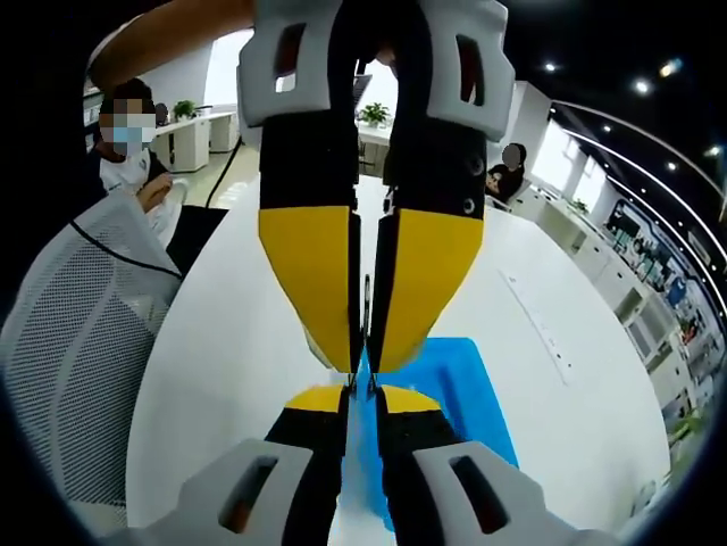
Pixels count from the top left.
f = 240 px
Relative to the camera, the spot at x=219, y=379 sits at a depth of 189 mm.
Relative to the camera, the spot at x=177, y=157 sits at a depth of 2219 mm.
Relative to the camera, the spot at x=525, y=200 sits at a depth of 2762 mm.
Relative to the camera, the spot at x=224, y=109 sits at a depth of 2947 mm.
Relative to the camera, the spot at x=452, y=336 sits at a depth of 305 mm.
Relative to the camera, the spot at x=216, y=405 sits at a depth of 168 mm.
